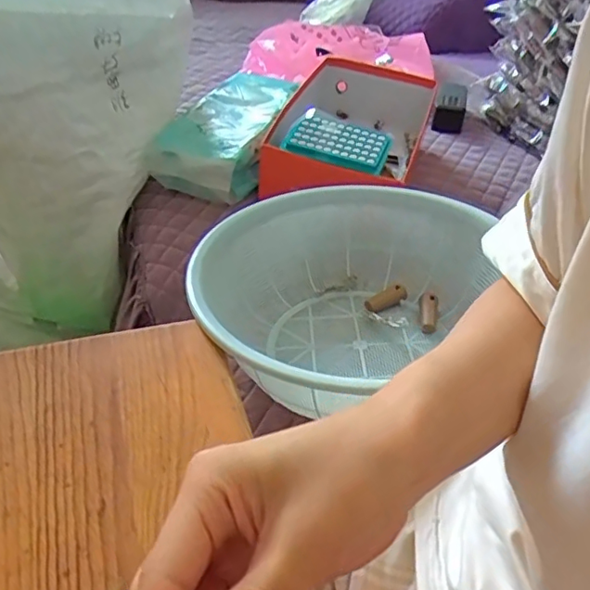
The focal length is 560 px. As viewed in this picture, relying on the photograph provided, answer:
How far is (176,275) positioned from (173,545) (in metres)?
0.556

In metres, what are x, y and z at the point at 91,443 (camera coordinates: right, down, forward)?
(-0.136, 0.099, 0.376)

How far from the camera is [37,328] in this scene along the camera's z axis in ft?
3.006

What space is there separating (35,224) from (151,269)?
155mm

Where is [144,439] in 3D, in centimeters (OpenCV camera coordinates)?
(-10.3, 9.8, 38.3)

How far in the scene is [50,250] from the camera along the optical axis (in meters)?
0.733

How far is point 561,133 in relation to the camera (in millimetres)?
265

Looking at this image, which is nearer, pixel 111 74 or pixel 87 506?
pixel 87 506

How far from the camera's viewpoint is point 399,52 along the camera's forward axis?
112.9cm

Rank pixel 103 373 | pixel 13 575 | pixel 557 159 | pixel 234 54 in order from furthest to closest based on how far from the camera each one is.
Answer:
pixel 234 54 → pixel 103 373 → pixel 13 575 → pixel 557 159

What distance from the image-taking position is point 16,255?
2.407 ft

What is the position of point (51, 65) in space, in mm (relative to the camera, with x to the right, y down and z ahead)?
(-270, -255, 624)

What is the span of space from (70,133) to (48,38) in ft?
0.341

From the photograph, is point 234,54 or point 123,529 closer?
point 123,529

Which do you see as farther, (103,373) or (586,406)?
(103,373)

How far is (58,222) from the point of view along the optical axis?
28.07 inches

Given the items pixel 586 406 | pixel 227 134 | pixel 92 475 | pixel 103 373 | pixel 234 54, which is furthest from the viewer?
pixel 234 54

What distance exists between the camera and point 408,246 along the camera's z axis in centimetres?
66.3

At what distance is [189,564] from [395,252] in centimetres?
53.9

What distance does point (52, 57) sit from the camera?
0.622 meters

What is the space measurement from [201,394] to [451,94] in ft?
2.651

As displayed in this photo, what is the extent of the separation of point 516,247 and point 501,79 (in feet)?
2.462

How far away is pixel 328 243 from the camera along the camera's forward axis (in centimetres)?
66.0
